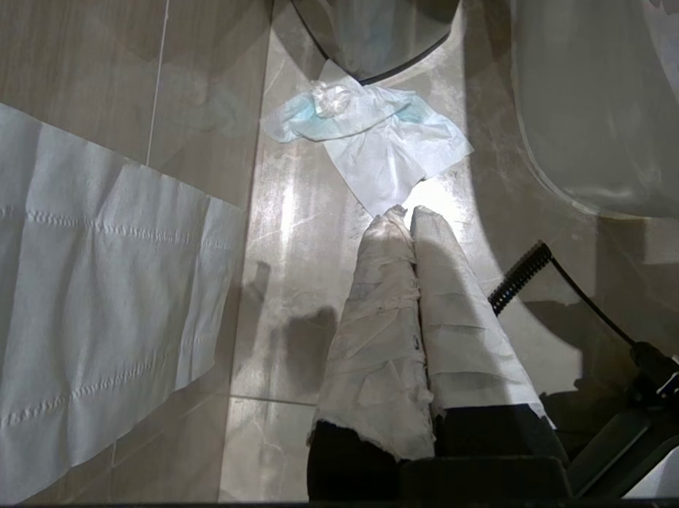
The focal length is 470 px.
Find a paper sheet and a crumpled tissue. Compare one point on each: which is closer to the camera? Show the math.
Paper sheet: at (39, 274), depth ≈ 13.0 cm
Crumpled tissue: at (368, 139), depth ≈ 64.1 cm
Depths: 13.0 < 64.1
Closer: paper sheet
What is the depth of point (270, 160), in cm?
64.7
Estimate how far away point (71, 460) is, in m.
0.153
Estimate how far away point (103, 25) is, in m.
0.296
